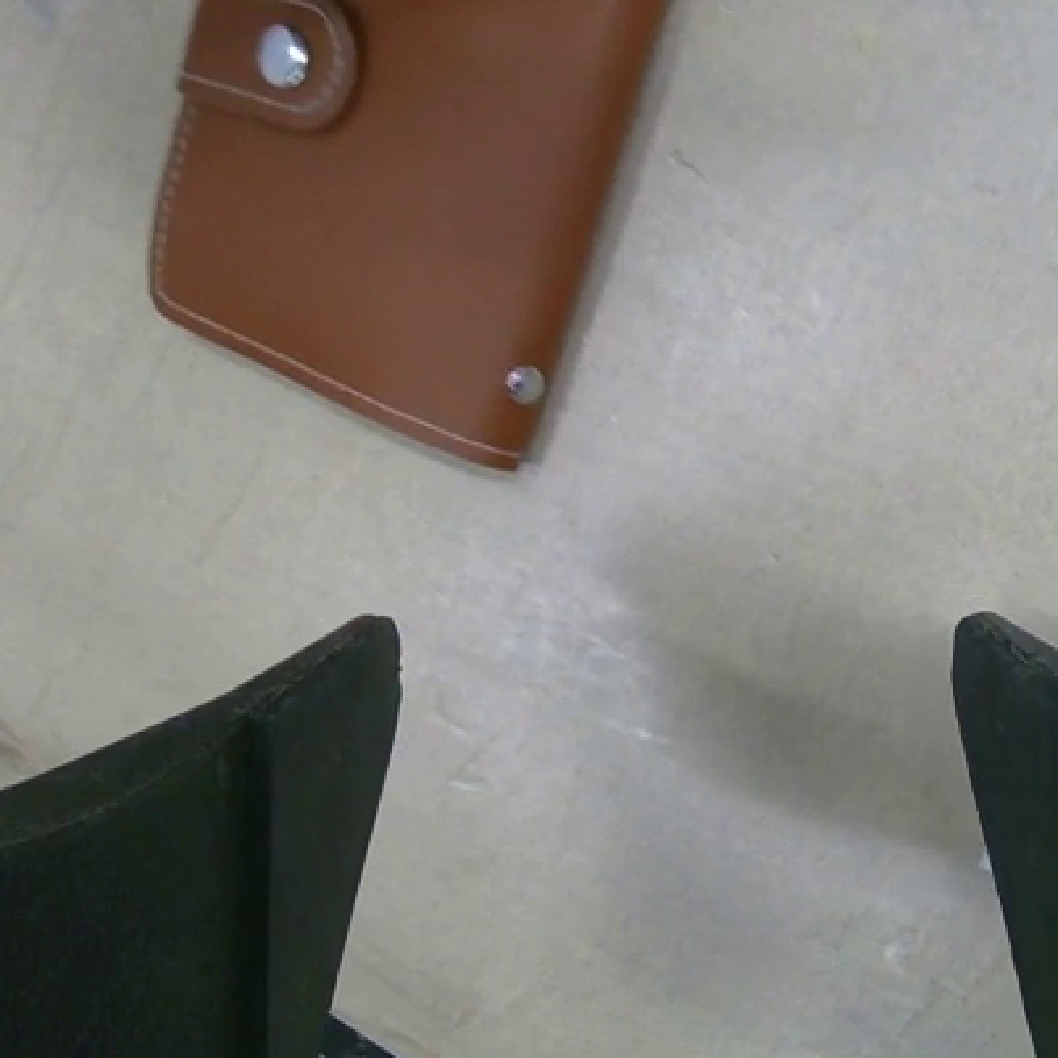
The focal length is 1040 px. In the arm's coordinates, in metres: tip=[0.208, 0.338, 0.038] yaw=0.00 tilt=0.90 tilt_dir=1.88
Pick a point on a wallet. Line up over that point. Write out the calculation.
Wallet: at (396, 153)
Spot straight below the gripper: (733, 614)
Error right in the picture ~ -0.052 m
Error up in the picture ~ 0.077 m
Picture right, in the arm's axes = (cos(yaw), sin(yaw)) = (cos(0.00), sin(0.00)) = (1.000, 0.000)
Picture up, in the arm's axes = (-sin(yaw), cos(yaw)) = (0.000, 1.000)
Move = error right * picture right + error up * picture up = -0.052 * (1.000, 0.000) + 0.077 * (0.000, 1.000) = (-0.052, 0.077) m
New position = tip + move = (0.208, 0.338) + (-0.052, 0.077) = (0.156, 0.415) m
Length of the move = sqrt((-0.052)**2 + 0.077**2) = 0.093 m
Already lined up (within 0.02 m)? 0.093 >= 0.02, so no
